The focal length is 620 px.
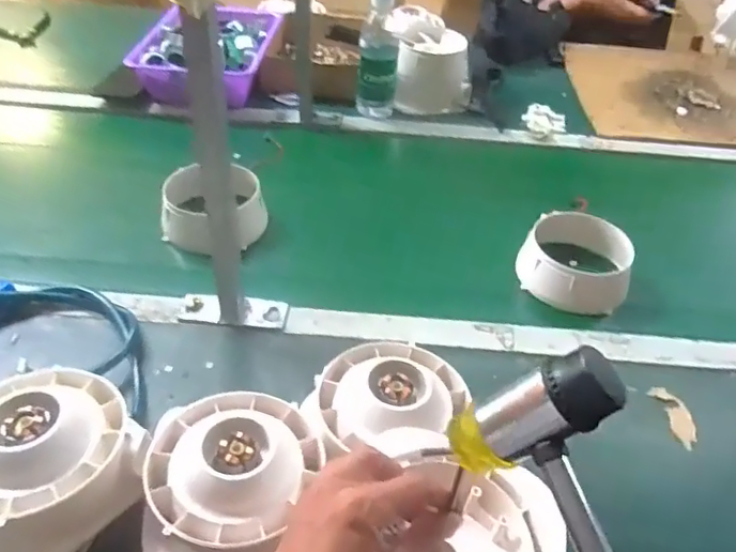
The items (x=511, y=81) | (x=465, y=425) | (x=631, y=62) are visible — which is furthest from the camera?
(x=631, y=62)

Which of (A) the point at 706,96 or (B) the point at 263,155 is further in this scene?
(A) the point at 706,96

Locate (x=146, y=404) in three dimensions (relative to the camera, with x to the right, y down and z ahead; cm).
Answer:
(-20.2, 11.7, 56.0)

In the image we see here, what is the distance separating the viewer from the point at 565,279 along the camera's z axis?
0.665m

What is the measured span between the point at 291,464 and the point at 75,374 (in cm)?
20.5

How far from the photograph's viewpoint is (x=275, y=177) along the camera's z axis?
37.11 inches

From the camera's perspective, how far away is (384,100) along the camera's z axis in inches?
38.12

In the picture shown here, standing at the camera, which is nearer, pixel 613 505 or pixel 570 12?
pixel 613 505

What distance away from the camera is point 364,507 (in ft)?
1.032

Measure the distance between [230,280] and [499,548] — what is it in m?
0.347

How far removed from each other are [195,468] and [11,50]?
1204mm

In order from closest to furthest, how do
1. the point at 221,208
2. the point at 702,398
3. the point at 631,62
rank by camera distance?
the point at 221,208 → the point at 702,398 → the point at 631,62

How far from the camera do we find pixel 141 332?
0.611 m

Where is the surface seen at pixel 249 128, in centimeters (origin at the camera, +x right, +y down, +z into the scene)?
(-17.7, -22.0, 92.2)

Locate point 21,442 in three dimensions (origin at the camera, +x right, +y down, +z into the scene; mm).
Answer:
(-244, 117, 435)

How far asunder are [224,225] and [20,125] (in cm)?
101.5

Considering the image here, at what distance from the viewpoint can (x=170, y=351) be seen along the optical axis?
602mm

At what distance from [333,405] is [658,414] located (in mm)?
309

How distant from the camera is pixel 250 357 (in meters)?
0.642

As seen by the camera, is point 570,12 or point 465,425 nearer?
point 465,425

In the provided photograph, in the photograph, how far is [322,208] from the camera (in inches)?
38.58

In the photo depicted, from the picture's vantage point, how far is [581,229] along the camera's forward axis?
698 mm

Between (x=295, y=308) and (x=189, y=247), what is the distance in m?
0.188
